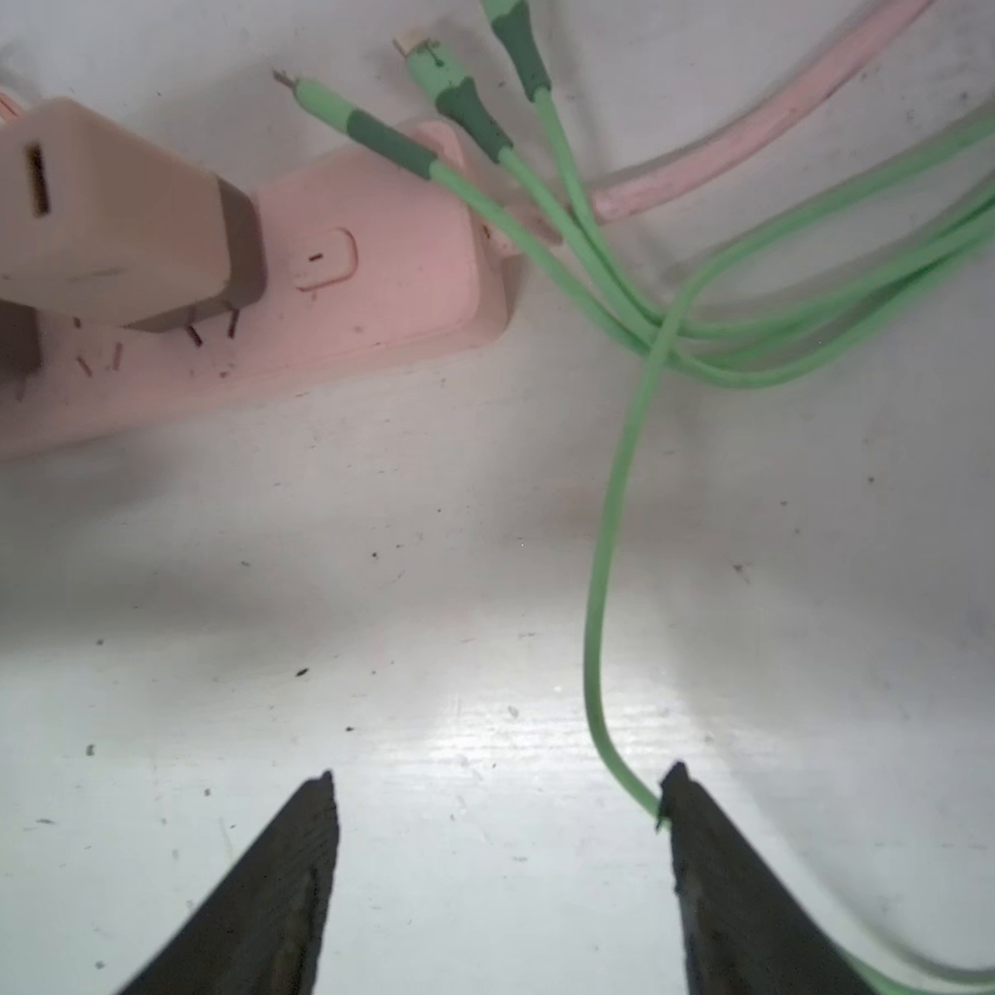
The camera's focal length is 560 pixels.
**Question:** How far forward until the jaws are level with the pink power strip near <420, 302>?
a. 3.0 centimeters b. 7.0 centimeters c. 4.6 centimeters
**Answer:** b. 7.0 centimeters

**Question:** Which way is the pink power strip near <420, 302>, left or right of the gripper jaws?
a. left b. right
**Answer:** a. left

